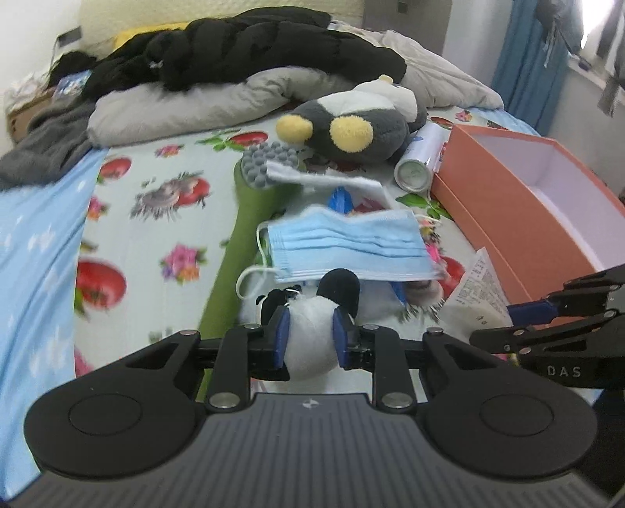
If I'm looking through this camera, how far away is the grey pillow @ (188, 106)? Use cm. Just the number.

50.7

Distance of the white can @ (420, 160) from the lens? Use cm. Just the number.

39.2

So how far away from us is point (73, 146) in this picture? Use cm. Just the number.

44.5

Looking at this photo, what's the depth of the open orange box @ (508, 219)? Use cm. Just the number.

28.8

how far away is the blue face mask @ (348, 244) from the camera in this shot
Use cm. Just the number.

26.5

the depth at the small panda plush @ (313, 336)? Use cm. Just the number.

13.0

